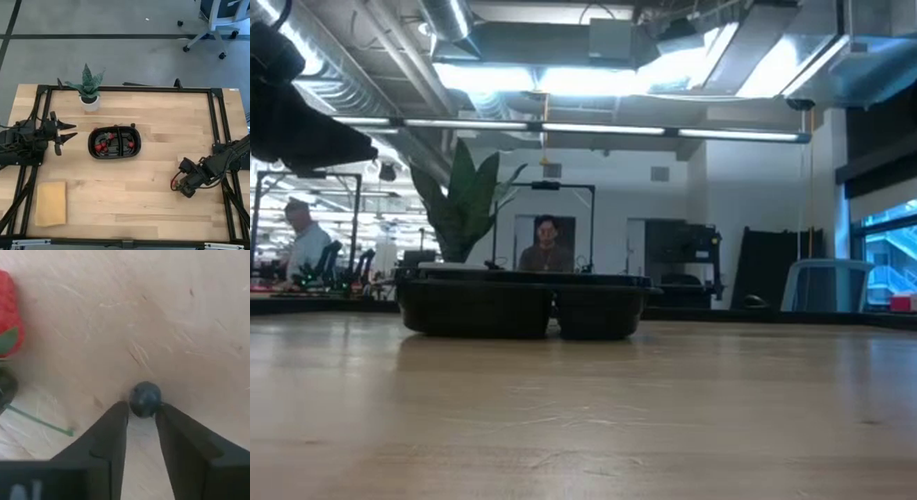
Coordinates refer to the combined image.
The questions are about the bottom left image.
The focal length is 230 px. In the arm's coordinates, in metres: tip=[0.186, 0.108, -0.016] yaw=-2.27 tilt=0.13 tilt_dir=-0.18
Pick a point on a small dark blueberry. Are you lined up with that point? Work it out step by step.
Small dark blueberry: pixel (145, 399)
Spot straight below the gripper: (147, 411)
Error right in the picture ~ -0.001 m
Error up in the picture ~ 0.009 m
Picture right, in the arm's axes = (cos(yaw), sin(yaw)) = (cos(-2.27), sin(-2.27)) = (-0.644, -0.765)
Picture up, in the arm's axes = (-sin(yaw), cos(yaw)) = (0.765, -0.644)
Move = error right * picture right + error up * picture up = -0.001 * (-0.644, -0.765) + 0.009 * (0.765, -0.644) = (0.008, -0.005) m
Target = tip + move = (0.186, 0.108) + (0.008, -0.005) = (0.194, 0.103) m
Distance to move = sqrt(0.008**2 + (-0.005)**2) = 0.009 m
Lined up (within 0.02 m)? 0.009 < 0.02, so yes
